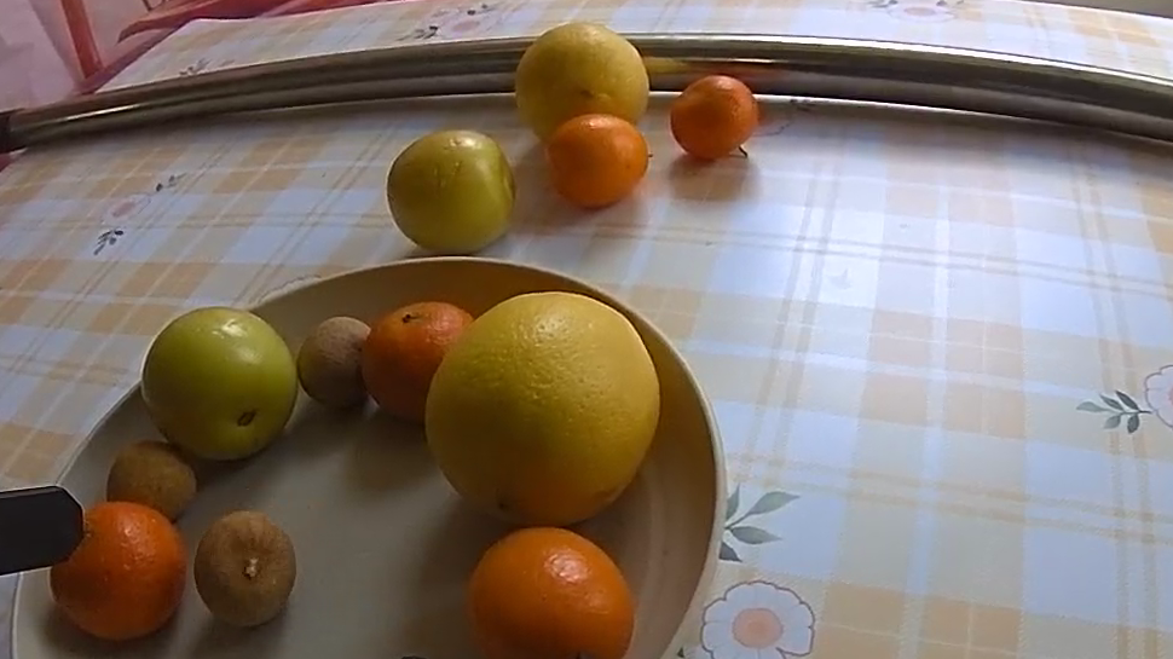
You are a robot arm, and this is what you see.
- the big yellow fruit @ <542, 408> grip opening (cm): 5.5
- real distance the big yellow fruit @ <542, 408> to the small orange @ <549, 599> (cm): 4.5
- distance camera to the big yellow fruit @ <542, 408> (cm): 20.5
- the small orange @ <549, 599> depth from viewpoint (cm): 18.5
